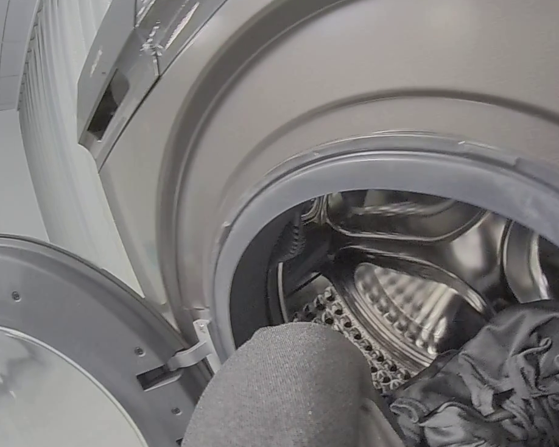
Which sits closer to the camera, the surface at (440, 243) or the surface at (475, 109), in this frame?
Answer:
surface at (475, 109)
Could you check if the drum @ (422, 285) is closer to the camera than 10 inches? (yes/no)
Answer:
No
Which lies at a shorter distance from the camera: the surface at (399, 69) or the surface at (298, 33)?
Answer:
surface at (399, 69)
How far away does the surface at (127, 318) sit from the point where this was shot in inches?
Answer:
10.7
